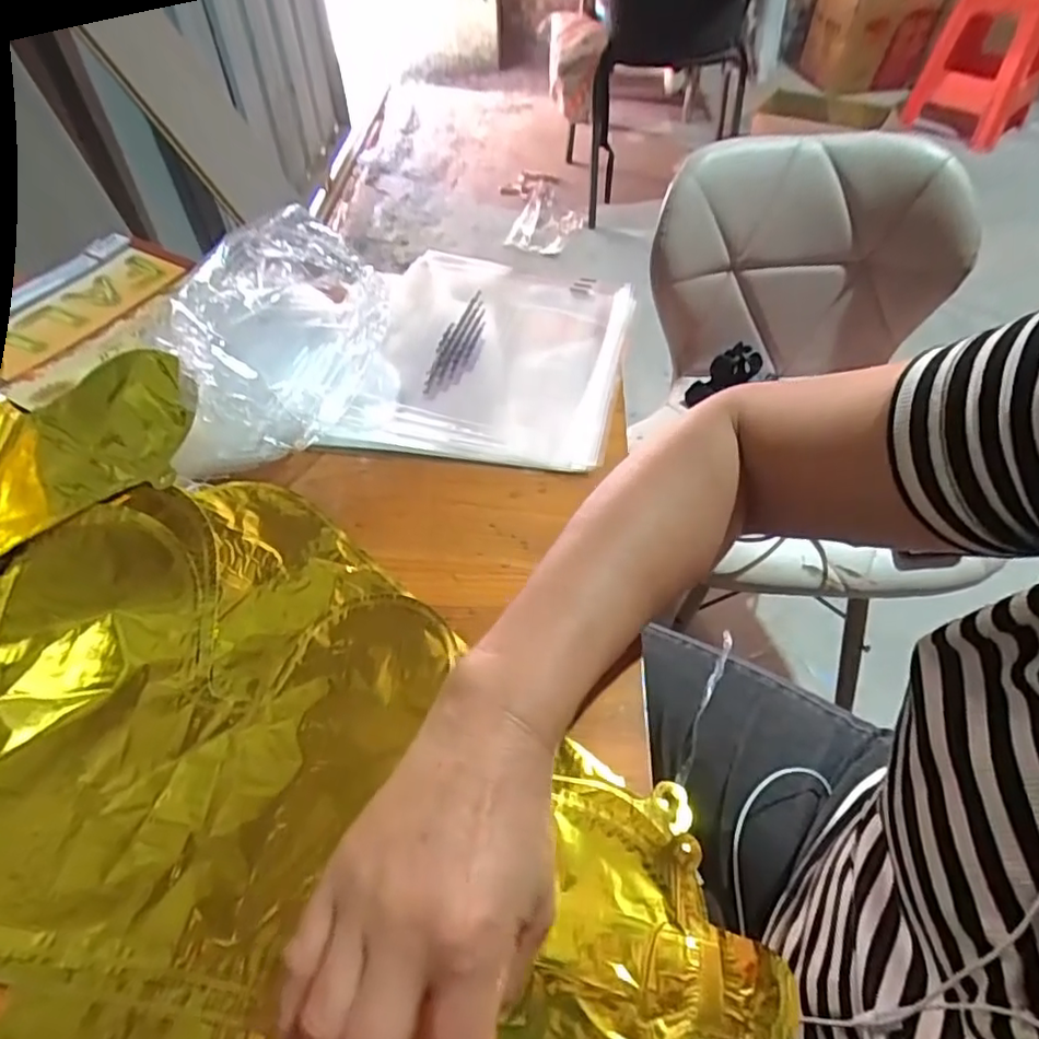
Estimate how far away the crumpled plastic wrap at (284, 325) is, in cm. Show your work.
Edge pixels: (271, 216), (269, 461)
Physical size ≈ 17.1 cm
Size in the image = √((271 − 269)² + (461 − 216)²) = 245 px
Focal length ≈ 660 px
Depth = focal length × physical size ÷ size in the image = 660 × 17.1 ÷ 245 = 46.1 cm
